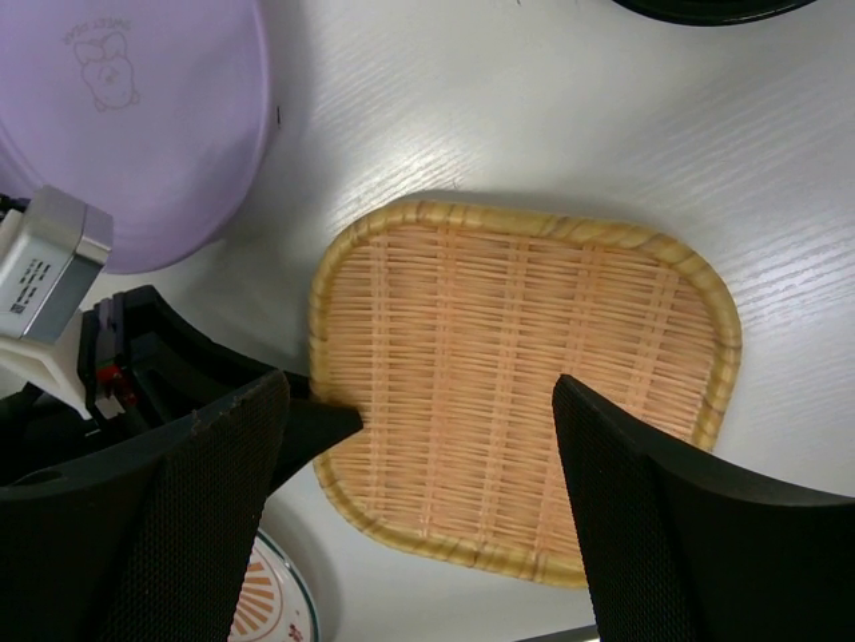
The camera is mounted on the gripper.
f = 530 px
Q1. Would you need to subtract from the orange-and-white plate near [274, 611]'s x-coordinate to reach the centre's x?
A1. No

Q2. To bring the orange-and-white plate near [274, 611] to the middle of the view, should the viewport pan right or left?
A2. Left

